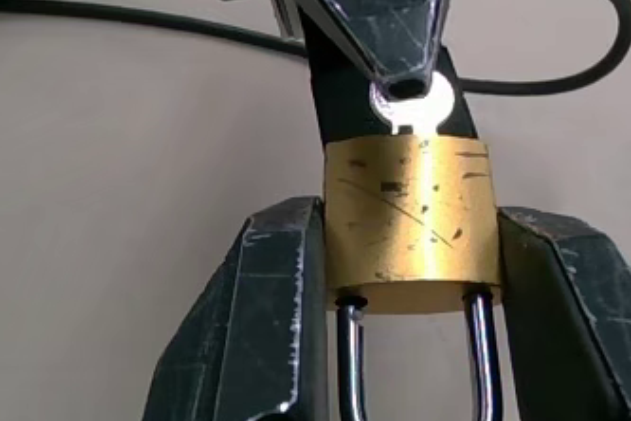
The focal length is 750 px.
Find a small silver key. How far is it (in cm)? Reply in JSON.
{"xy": [421, 114], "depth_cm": 11.3}
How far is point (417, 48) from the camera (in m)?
0.092
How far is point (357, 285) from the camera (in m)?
0.093
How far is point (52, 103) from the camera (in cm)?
25.1
